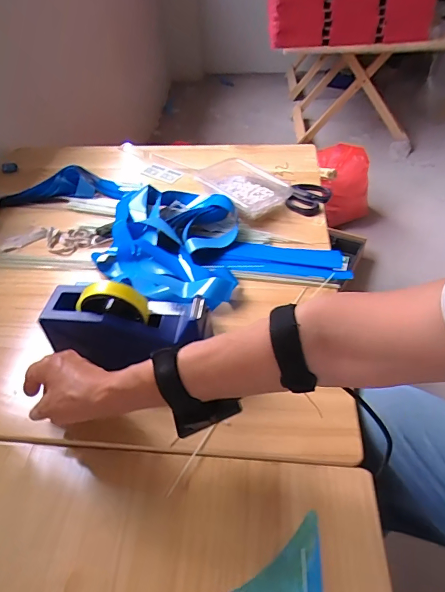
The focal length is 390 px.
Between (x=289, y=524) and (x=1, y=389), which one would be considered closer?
(x=289, y=524)

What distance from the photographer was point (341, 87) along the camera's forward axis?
7.546 ft

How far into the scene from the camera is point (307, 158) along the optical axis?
87.4cm

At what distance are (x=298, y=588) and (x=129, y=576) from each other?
0.15m

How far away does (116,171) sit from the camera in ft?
3.01

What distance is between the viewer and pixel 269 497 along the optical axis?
0.40m

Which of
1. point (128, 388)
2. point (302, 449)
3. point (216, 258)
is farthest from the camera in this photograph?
point (216, 258)

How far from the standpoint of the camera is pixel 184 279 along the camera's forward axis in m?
0.61

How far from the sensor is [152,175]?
885 millimetres

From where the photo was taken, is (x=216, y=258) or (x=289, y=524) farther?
(x=216, y=258)

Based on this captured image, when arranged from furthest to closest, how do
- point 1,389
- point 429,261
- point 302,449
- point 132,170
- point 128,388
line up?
1. point 429,261
2. point 132,170
3. point 1,389
4. point 302,449
5. point 128,388

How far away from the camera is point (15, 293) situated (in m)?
0.64

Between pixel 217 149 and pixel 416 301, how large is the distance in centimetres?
78.3

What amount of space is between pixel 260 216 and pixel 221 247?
111 mm

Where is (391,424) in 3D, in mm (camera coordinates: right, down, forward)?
(191, 146, 439)

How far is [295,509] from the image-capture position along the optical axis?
398 mm

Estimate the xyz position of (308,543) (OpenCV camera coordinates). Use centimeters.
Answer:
(8.2, 23.6, 36.8)

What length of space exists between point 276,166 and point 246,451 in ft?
2.17

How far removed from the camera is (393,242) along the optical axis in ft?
4.64

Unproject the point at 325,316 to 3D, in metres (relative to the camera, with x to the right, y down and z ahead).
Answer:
(0.077, 0.015, 0.288)

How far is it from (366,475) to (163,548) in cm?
22.1

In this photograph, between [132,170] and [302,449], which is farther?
[132,170]

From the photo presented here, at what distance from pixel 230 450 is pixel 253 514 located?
68mm
